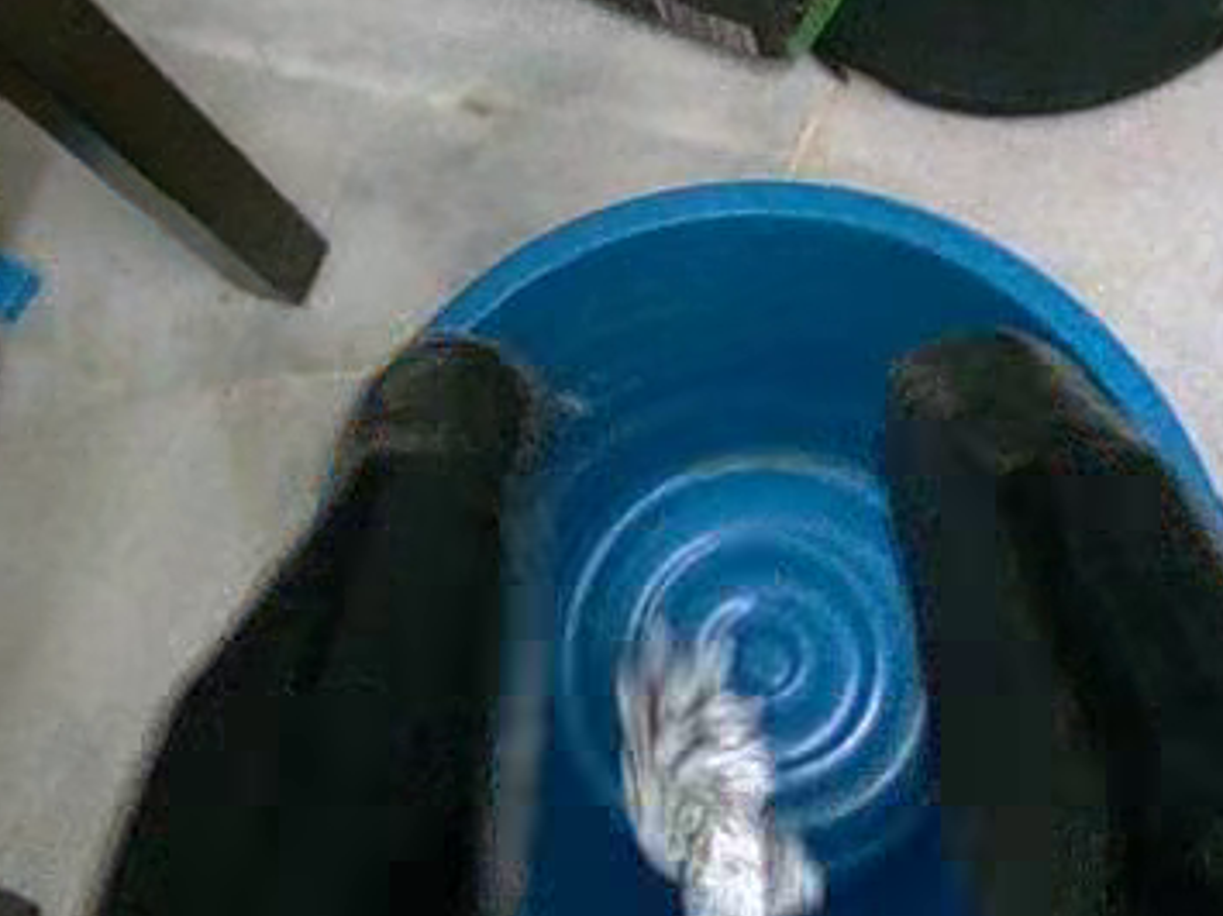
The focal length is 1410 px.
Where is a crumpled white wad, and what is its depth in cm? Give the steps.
Position in the image: (707, 810)
Opposite edges: (626, 808), (771, 753)
Size in the image = sqrt((771 - 626)^2 + (808 - 753)^2) = 155 px
Physical size: about 6.7 cm
Distance = focal length * physical size / size in the image = 1410 * 6.7 / 155 = 60.9 cm
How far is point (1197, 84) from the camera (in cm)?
67.5
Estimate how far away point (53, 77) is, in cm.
48.6
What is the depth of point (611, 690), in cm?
62.3
